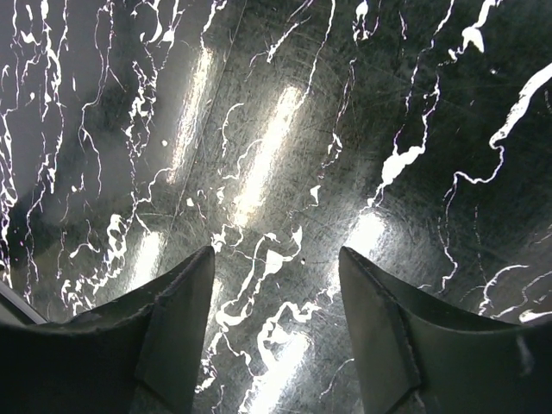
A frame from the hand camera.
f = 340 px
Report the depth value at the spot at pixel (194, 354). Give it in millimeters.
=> Approximately 117 millimeters.
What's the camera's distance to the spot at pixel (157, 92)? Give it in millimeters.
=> Approximately 247 millimeters.
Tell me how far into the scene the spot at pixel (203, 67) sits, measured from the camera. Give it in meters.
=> Approximately 0.226 meters.
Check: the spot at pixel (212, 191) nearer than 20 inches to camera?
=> Yes.
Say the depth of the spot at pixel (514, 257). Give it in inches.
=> Approximately 7.1 inches.
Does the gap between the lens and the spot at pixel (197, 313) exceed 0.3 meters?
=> No.
